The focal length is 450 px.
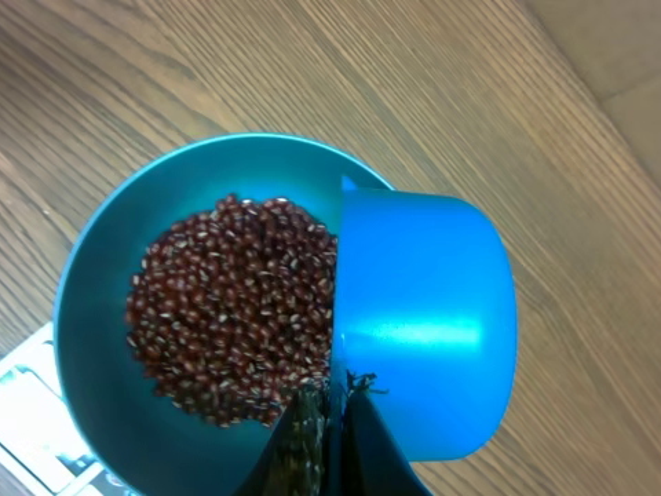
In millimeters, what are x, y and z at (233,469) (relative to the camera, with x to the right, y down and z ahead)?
(-47, 108, 220)

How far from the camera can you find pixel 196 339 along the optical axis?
0.23 meters

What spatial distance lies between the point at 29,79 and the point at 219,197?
14.5cm

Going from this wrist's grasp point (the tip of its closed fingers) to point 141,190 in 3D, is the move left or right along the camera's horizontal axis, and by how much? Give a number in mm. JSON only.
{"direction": "left", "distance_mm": 82}

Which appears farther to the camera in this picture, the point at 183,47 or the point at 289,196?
the point at 183,47

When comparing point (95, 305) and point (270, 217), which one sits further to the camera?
point (270, 217)

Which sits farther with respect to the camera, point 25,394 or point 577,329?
point 577,329

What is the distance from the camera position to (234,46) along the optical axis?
11.73 inches

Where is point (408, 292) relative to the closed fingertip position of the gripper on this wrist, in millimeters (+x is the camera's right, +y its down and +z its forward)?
(16, -24, 11)

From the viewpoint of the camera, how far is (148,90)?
282 millimetres

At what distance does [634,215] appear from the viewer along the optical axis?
0.38 meters

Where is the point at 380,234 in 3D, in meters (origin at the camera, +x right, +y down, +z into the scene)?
(0.013, -0.003, 0.113)

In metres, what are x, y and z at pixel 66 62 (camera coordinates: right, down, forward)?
(-0.159, -0.112, 0.272)

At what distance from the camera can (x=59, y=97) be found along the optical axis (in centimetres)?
26.9

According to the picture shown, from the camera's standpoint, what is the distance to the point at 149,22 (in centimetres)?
28.5

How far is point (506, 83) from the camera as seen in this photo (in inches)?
13.82

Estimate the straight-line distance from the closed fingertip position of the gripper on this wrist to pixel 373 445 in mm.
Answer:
29

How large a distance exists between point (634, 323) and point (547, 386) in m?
0.10

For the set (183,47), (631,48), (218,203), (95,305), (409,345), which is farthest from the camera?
(631,48)

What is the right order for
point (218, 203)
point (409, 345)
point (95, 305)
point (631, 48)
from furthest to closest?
point (631, 48), point (218, 203), point (95, 305), point (409, 345)

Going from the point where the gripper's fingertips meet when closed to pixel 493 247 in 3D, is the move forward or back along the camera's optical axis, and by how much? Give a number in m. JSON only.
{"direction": "forward", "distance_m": 0.021}

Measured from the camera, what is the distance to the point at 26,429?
0.800 feet

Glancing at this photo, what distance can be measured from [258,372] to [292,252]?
0.216 feet

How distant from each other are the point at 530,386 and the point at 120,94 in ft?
1.17

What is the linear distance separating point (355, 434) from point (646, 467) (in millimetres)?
425

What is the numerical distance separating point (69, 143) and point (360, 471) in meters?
0.28

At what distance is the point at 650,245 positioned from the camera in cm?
38.0
